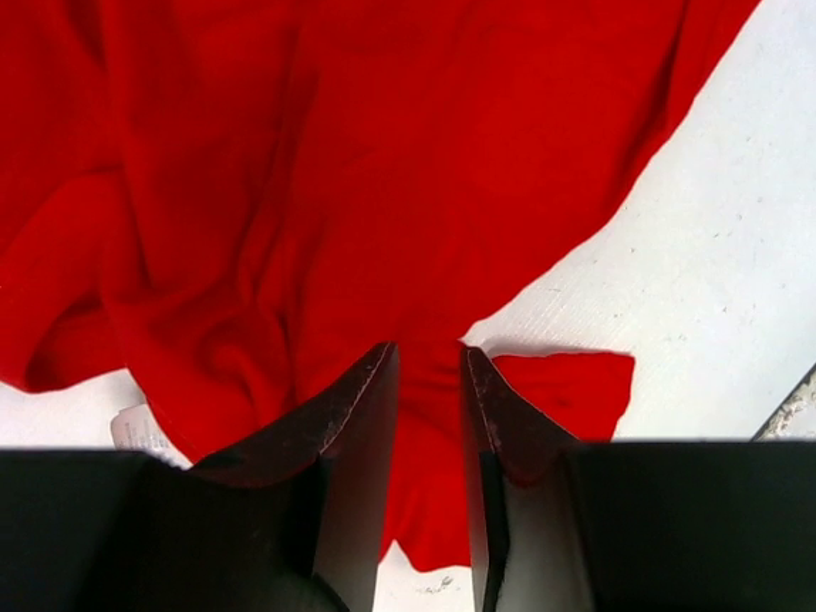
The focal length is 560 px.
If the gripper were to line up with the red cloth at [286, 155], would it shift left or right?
Left.
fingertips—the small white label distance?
0.174 meters.
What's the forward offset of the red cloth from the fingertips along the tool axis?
0.112 meters.
